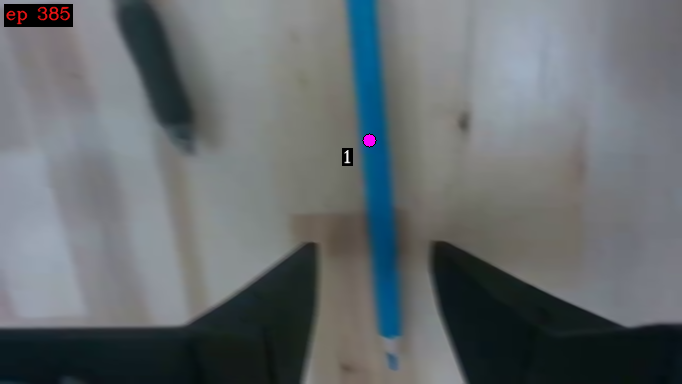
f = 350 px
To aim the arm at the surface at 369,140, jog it 0.2 centimeters to the left and 3.5 centimeters up.
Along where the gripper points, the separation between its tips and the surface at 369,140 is 0.7 centimeters.
